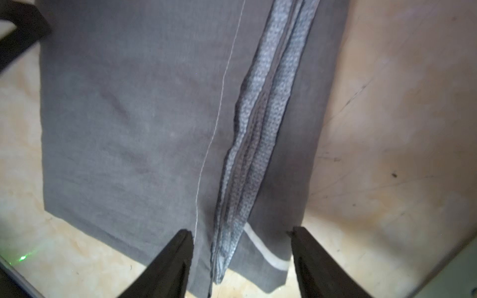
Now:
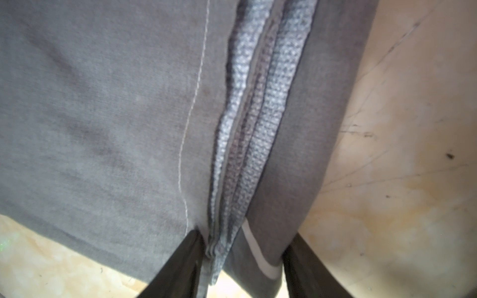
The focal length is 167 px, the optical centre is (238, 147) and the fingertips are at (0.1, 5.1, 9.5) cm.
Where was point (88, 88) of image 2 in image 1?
[135, 126]
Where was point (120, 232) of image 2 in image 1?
[149, 233]
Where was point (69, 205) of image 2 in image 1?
[113, 211]
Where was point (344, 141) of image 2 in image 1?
[320, 164]
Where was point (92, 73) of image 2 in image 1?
[139, 115]
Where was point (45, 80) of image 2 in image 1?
[109, 121]
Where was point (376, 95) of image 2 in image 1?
[340, 132]
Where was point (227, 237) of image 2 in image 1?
[231, 241]
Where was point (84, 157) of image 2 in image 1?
[130, 175]
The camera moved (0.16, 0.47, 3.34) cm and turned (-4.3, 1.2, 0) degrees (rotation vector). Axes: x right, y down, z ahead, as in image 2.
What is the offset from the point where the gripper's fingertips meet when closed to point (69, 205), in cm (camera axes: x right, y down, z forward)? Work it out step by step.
Match in image 1: (113, 211)
Lens distortion: small
With the camera's turn undone = (113, 211) rotated by (4.3, -1.2, 0) degrees = (111, 198)
Parallax in x = 111 - 69 = 42 px
Pixels from centre = 111 - 238 = -127 px
Depth = (focal length * move right - pixels from centre * move ahead) / parallax = (167 * 0.16 - (-127) * 3.34) / 42 = (26.72 - (-424.18)) / 42 = 450.9 / 42 = 10.7 cm
Right of the camera: about -10.8 cm
Down from the camera: about 3.5 cm
Offset = (right, down, depth) - fingertips = (-10.8, 3.5, 10.7) - (0.1, 5.1, 9.5) = (-10.9, -1.6, 1.2) cm
If I closed now, would that point be between the fingertips? no
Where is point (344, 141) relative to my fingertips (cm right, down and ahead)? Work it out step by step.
Match in image 1: (320, 164)
Lens distortion: small
With the camera's turn undone = (320, 164) rotated by (4.3, -1.2, 0) degrees = (315, 151)
Parallax in x = 315 - 344 = -29 px
Pixels from centre = 315 - 238 = 77 px
Depth = (focal length * move right - pixels from centre * move ahead) / parallax = (167 * 0.16 - 77 * 3.34) / (-29) = (26.72 - 257.18) / (-29) = -230.46 / (-29) = 7.9 cm
Right of the camera = (x - centre x) * depth / focal length = (344 - 238) * 7.9 / 167 = 5.0 cm
Down from the camera = (y - centre y) * depth / focal length = (141 - 147) * 7.9 / 167 = -0.3 cm
Offset = (right, down, depth) - fingertips = (5.0, -0.3, 7.9) - (0.1, 5.1, 9.5) = (4.9, -5.4, -1.6) cm
If I closed now, would that point be between the fingertips? no
